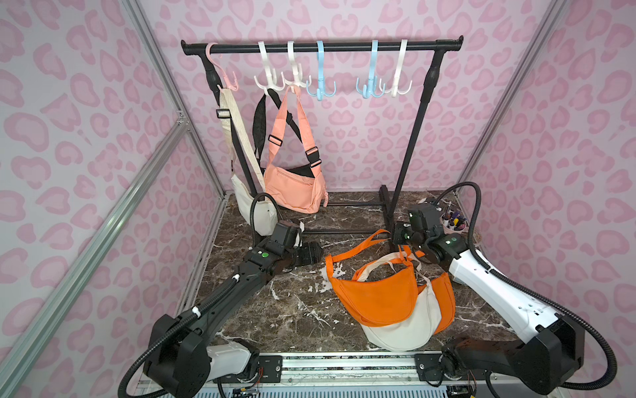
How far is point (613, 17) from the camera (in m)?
0.595
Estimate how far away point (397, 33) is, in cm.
77.8
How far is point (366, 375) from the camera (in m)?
0.738
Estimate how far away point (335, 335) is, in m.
0.812
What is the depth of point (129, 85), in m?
0.710
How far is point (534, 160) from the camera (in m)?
0.818
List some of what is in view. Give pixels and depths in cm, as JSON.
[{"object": "pink plastic hook", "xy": [235, 87], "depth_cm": 65.8}]
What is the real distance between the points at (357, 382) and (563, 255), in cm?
71.2
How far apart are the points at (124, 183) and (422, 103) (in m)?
0.869
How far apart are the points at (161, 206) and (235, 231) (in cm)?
30.3
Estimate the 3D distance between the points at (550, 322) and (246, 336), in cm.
78.3
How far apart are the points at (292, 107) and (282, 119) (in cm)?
26.0
